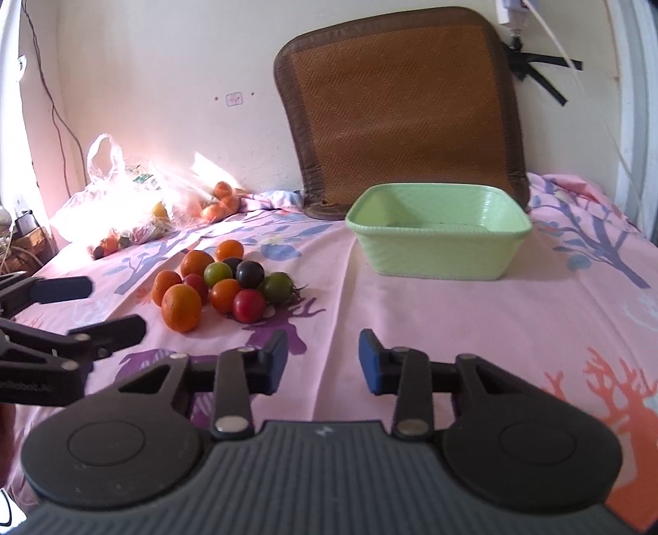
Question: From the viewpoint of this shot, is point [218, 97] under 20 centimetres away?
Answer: no

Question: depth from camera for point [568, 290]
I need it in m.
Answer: 0.214 metres

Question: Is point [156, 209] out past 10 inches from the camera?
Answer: yes

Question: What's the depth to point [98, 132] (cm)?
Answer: 58.0 centimetres

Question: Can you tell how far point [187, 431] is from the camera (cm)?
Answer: 5.1 centimetres

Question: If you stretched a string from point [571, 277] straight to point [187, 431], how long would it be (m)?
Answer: 0.326 metres

